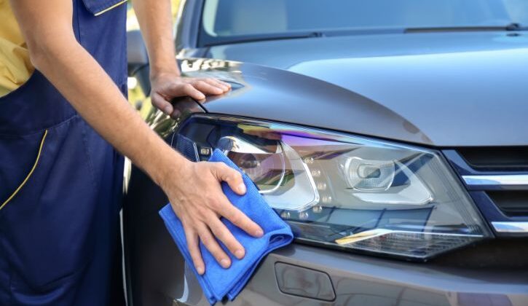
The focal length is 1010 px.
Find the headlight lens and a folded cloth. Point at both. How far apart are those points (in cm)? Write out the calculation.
Headlight lens: pixel (344, 185), depth: about 174.8 cm
Folded cloth: pixel (251, 245), depth: about 172.2 cm
Difference across the image: about 19.1 cm
Depth difference = 174.8 - 172.2 = 2.6 cm
Straight-line distance = sqrt(difference across the image^2 + depth difference^2) = sqrt(19.1^2 + 2.6^2) = 19.3 cm
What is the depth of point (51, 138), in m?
1.995
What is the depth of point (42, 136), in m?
1.983
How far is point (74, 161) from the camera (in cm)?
202.3
